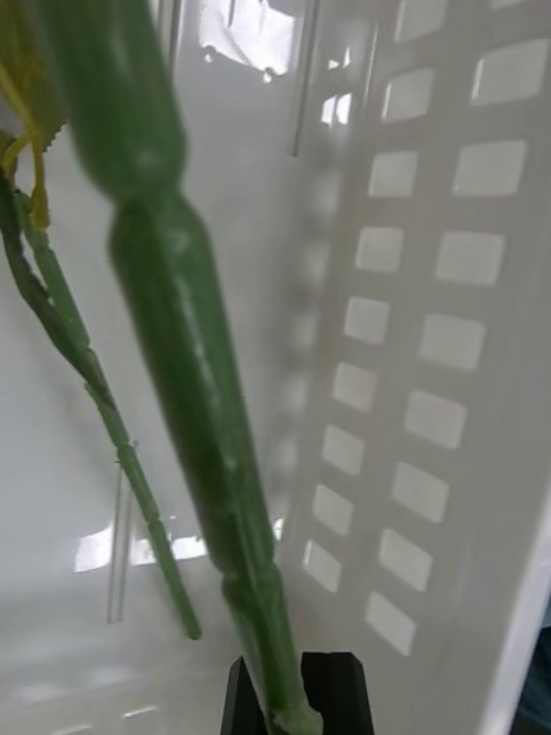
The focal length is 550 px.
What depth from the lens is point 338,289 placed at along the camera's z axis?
212 millimetres

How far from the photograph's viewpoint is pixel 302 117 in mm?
193

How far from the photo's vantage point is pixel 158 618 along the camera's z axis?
214 mm

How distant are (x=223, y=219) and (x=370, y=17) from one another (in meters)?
0.088

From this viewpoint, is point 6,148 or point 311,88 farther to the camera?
point 311,88

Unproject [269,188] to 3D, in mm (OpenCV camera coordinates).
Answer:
(-2, -63, 197)

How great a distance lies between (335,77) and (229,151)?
0.051m

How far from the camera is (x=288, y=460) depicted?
0.229 metres

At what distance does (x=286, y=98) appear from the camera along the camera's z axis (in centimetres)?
18.9

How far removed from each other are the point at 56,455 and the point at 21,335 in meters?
0.040

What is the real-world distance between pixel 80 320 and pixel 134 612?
4.56 inches

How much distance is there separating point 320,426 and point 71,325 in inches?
3.94

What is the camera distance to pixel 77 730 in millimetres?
194

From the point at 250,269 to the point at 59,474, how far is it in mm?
97

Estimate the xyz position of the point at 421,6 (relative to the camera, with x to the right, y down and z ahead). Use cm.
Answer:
(4.7, -11.5, 17.8)

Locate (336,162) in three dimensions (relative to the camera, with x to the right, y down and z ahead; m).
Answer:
(0.023, -0.076, 0.208)

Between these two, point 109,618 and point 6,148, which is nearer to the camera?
point 6,148

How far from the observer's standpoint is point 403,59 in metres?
0.185

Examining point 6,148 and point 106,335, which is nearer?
point 6,148

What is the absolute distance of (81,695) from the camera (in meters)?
0.205

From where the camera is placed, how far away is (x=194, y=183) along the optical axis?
0.185 m
